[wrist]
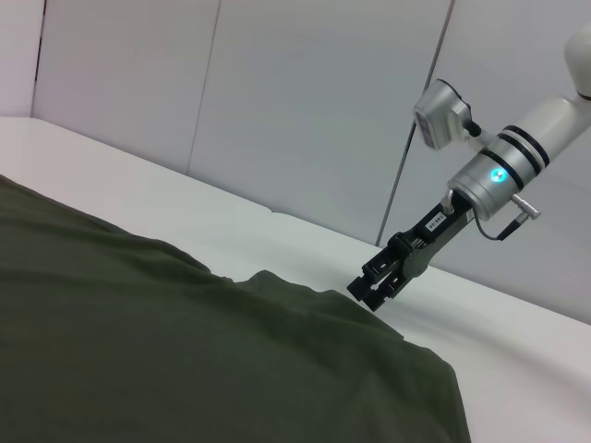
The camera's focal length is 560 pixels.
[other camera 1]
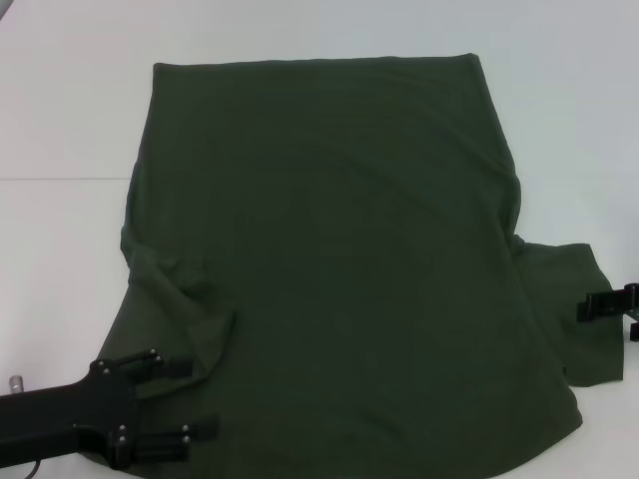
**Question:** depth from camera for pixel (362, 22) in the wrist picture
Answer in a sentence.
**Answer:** It's about 85.5 centimeters away.

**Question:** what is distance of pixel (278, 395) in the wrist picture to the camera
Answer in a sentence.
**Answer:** Pixel (278, 395) in the wrist picture sits about 42.8 centimeters away.

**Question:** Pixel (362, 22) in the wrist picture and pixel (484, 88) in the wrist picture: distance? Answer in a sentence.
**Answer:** My estimate is 20.7 centimeters.

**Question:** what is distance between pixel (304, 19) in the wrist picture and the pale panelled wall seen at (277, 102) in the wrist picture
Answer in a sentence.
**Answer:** They're about 13.5 centimeters apart.

